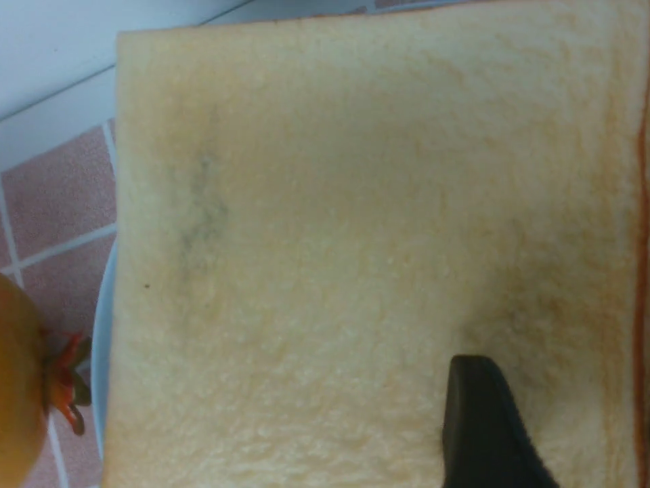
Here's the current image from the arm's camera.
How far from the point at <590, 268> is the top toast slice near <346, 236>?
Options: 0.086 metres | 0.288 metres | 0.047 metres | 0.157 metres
0.047 metres
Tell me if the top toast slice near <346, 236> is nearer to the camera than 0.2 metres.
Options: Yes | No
Yes
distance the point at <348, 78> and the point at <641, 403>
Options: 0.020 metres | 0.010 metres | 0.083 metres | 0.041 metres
0.083 metres
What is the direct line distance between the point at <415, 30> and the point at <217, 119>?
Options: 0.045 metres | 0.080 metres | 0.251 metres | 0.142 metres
0.045 metres
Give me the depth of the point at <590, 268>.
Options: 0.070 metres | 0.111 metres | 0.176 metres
0.111 metres
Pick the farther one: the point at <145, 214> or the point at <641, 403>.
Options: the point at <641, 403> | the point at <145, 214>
the point at <145, 214>
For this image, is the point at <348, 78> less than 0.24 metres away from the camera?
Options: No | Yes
Yes
